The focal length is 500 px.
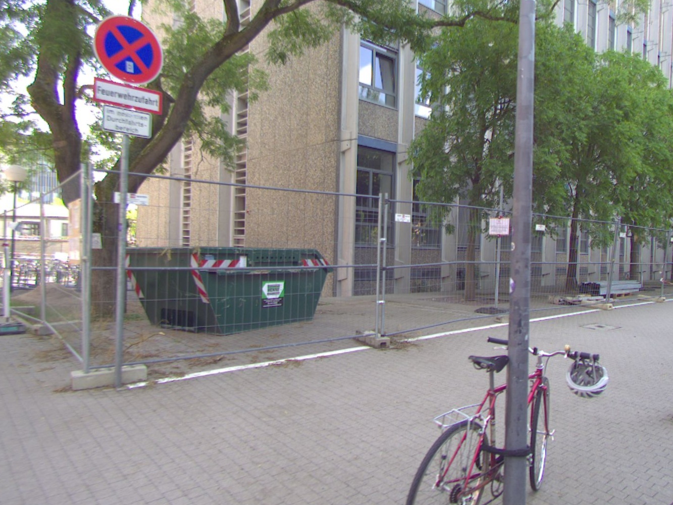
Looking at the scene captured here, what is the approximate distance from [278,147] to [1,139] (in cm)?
873

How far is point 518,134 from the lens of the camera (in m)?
2.46

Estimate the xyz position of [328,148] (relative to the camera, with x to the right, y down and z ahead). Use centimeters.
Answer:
(-23, -338, 1706)

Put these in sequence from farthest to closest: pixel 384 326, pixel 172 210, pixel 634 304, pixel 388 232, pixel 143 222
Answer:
pixel 143 222 > pixel 172 210 > pixel 634 304 > pixel 384 326 > pixel 388 232

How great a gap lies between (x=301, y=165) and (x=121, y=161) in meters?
7.18

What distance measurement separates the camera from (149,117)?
16.1 feet

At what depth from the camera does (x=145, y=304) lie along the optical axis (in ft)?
26.4

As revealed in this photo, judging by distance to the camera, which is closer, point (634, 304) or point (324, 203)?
point (634, 304)

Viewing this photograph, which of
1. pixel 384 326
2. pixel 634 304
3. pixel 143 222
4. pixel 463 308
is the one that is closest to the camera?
pixel 384 326

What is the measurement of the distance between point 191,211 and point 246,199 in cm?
575

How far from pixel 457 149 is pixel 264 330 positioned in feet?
20.0

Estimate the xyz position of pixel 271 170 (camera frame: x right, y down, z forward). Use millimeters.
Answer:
(-2522, -3095, 20029)

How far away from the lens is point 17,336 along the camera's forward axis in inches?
309

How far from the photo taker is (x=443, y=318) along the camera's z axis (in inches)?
350

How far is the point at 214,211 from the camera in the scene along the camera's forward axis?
24.0 m

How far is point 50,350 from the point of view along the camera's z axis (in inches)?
253

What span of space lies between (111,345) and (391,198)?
4022 millimetres

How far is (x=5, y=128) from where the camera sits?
15026mm

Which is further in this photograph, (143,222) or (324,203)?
(143,222)

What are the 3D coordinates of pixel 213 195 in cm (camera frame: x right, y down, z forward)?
(-567, -258, 2412)

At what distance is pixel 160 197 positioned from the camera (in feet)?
97.5

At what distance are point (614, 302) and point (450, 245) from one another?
8.82 meters

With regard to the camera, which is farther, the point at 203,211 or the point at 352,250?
the point at 203,211
